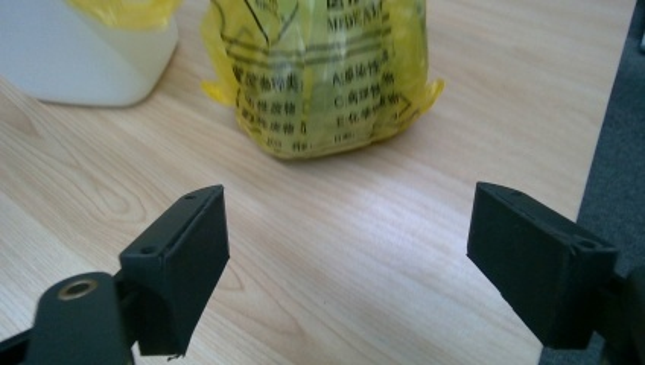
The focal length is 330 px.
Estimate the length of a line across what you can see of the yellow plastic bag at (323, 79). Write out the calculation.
Physical size: about 12.0 cm
Endpoints: (218, 79), (426, 79)
Apparent size = 426 - 218 = 208 px
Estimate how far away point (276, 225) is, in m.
0.195
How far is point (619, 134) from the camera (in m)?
1.094
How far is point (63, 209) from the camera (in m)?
0.201
